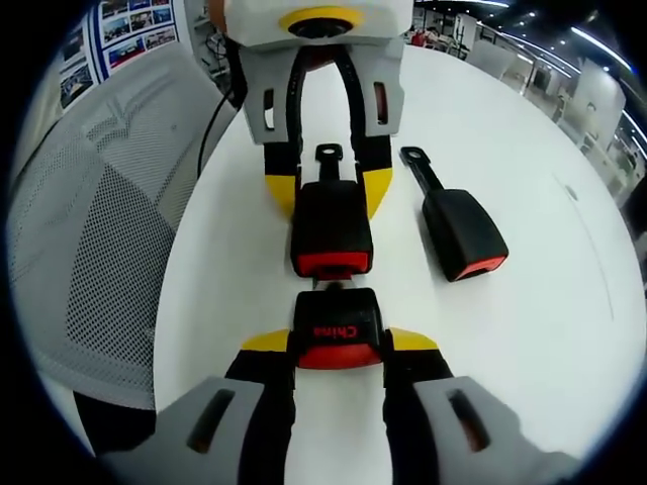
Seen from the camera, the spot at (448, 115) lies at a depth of 25.9 centimeters.
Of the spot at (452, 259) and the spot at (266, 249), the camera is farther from the spot at (266, 249).
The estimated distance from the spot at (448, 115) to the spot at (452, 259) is 27.6 centimeters.
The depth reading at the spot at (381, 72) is 8.7 centimeters.
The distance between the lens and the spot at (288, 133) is 11.0 centimeters.
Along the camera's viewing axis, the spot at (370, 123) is 11.0 centimeters out.
